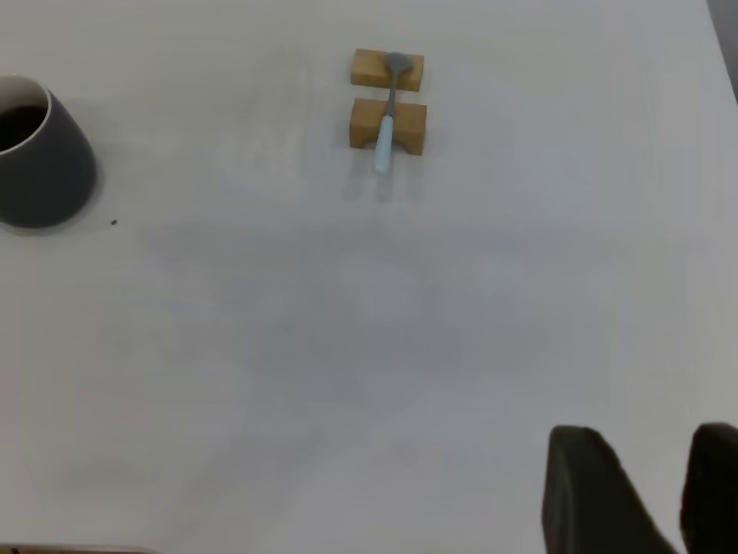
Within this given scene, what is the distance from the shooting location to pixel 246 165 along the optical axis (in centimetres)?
58.2

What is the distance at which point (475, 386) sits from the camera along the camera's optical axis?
0.490m

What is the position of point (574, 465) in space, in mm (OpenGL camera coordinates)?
(32, -27, -106)

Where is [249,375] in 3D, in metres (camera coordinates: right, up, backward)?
(-0.080, -0.065, -0.492)

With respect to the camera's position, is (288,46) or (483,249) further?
(288,46)

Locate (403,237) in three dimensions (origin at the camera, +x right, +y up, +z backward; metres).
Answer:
(0.031, 0.037, -0.549)

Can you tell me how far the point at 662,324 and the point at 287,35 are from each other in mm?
413

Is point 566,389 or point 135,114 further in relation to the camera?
point 135,114

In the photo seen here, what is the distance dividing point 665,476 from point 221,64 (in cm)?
49.0

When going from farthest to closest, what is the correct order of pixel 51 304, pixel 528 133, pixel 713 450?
pixel 528 133
pixel 51 304
pixel 713 450

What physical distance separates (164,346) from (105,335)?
0.044 metres

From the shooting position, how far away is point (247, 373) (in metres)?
0.493

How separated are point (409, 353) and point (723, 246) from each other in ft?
0.858

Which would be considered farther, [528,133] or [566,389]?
[528,133]

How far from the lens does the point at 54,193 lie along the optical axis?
53.1 cm

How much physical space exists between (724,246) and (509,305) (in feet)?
0.587

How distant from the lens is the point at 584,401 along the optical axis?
486 millimetres

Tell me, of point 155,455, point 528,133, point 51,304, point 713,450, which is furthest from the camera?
point 528,133

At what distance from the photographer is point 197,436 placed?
471 mm

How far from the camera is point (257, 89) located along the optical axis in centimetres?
62.3

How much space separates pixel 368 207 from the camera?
56.3 cm

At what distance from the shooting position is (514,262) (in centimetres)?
53.9

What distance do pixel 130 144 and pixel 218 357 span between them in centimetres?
21.3
